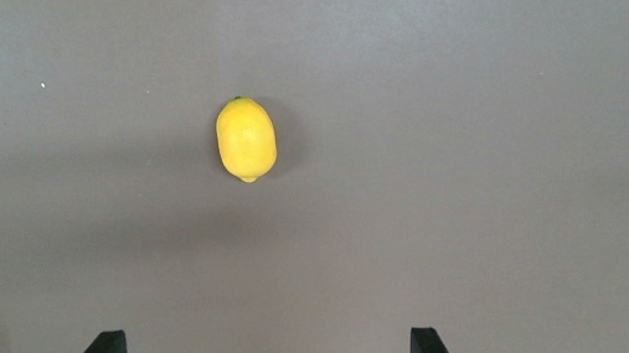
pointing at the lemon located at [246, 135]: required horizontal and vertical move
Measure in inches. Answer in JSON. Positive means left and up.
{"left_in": 1.7, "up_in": 1.9}
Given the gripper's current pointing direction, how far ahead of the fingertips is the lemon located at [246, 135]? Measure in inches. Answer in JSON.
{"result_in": 13.4}
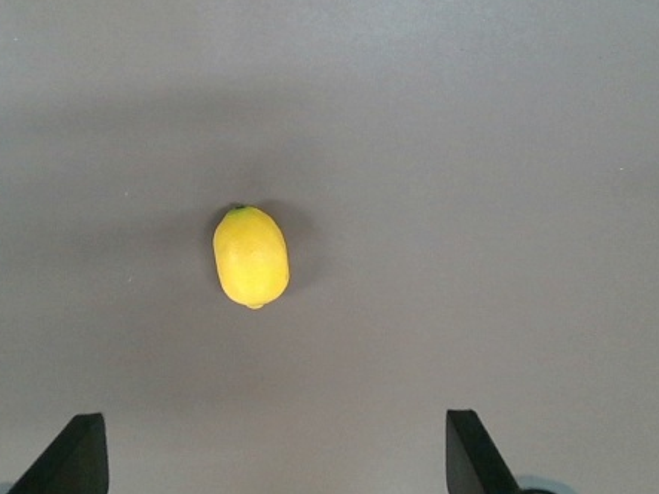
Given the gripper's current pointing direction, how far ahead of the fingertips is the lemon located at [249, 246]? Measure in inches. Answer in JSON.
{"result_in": 12.3}
